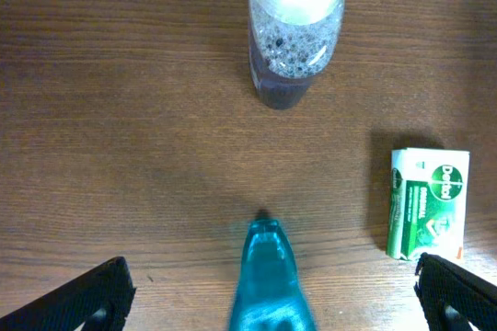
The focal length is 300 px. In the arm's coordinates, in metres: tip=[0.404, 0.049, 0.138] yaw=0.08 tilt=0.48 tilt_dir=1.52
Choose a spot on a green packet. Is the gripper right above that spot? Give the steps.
Green packet: at (429, 170)
Going straight down, the gripper lands at: (264, 210)
Error right in the image ≈ 0.124 m
Error up in the image ≈ 0.034 m
Image right, in the arm's axes = (cos(yaw), sin(yaw)) = (cos(0.08), sin(0.08)) = (0.997, 0.080)
Image up, in the arm's axes = (-sin(yaw), cos(yaw)) = (-0.080, 0.997)
Move = error right × image right + error up × image up = 0.124 × (0.997, 0.080) + 0.034 × (-0.080, 0.997) = (0.121, 0.044) m
New position = tip + move = (0.404, 0.049) + (0.121, 0.044) = (0.525, 0.093) m
Length of the move = √(0.121² + 0.044²) = 0.129 m
Lined up (within 0.02 m)? 0.129 ≥ 0.02, so no
